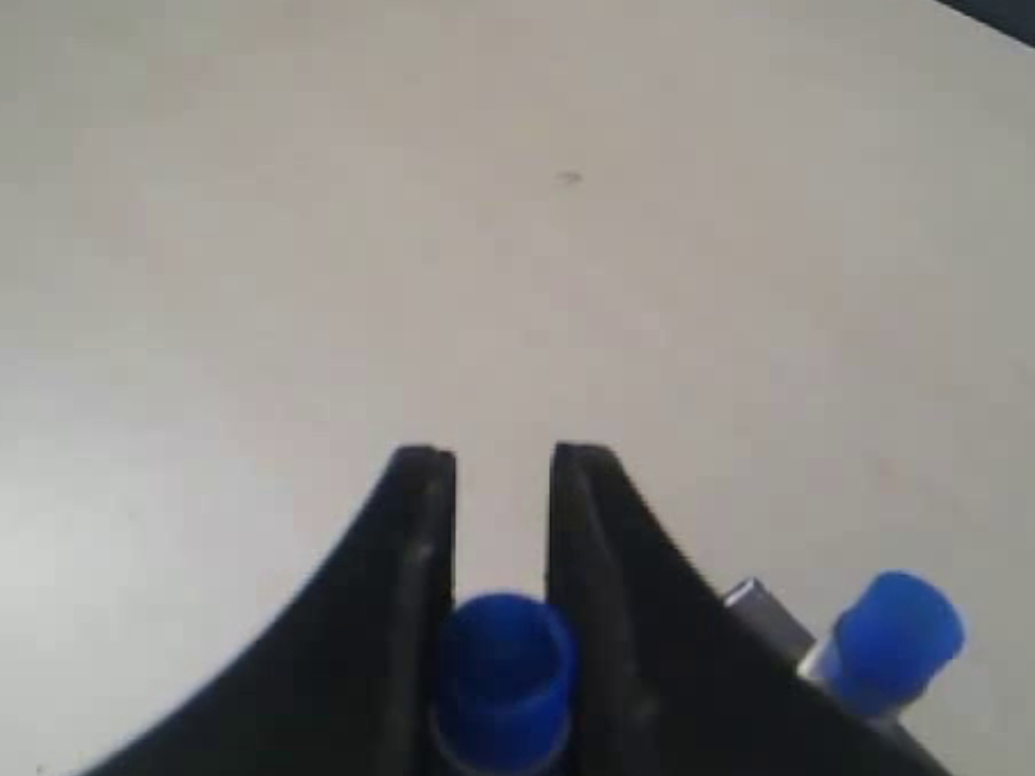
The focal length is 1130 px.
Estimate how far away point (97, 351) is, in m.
0.334
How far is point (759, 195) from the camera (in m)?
0.381
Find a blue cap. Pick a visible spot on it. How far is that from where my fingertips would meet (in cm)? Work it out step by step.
Where the fingertips would meet: pixel (504, 526), depth ≈ 12.0 cm
Blue cap: pixel (903, 630), depth ≈ 13.7 cm
Ahead = object depth − fingertip depth = 13.7 − 12.0 = 1.7 cm
Right of the fingertips ≈ 4.8 cm
Down from the fingertips ≈ 1.7 cm
Distance = √(ahead² + right² + down²) = √(1.7² + 4.8² + 1.7²) = 5.4 cm
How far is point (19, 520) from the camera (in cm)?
29.0
